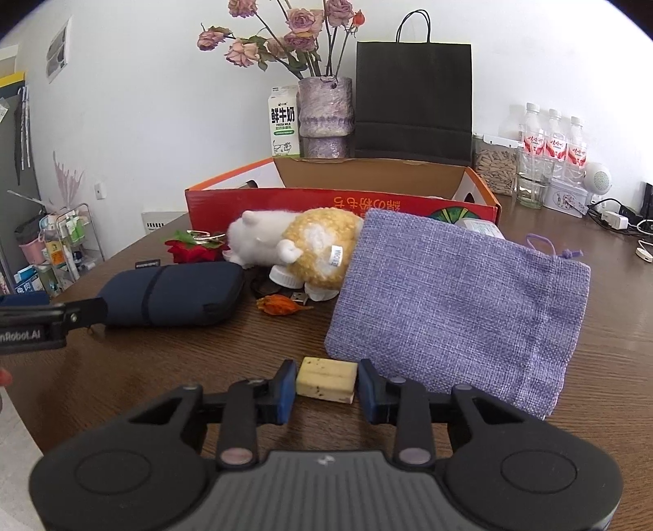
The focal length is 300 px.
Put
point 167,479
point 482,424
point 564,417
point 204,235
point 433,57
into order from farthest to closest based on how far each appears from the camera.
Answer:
point 433,57 > point 204,235 > point 564,417 > point 482,424 > point 167,479

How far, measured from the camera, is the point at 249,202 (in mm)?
293

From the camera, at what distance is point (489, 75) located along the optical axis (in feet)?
1.65

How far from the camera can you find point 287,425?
15.0 cm

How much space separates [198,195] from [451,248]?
27.5cm

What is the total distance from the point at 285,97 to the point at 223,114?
0.29 m

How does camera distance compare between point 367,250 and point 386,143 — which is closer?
point 367,250

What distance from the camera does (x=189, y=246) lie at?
0.898ft

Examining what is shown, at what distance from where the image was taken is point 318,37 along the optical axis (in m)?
0.50

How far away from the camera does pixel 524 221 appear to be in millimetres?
421

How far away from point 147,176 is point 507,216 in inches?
49.79

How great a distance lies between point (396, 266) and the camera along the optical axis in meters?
0.17

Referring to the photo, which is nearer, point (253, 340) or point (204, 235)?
point (253, 340)

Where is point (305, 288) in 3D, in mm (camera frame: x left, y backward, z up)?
(17, -244, 5)

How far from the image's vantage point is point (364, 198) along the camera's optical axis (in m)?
0.26

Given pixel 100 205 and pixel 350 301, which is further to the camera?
pixel 100 205

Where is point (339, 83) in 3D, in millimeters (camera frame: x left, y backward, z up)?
(-29, -565, 475)

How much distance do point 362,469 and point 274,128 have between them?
0.78 m

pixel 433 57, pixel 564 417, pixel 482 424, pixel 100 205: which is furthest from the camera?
pixel 100 205

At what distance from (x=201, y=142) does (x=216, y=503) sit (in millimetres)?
1087

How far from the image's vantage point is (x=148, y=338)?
0.694 ft

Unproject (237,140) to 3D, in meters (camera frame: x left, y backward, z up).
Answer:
(0.280, -0.835, 0.484)

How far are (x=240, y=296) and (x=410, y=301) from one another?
0.15 meters
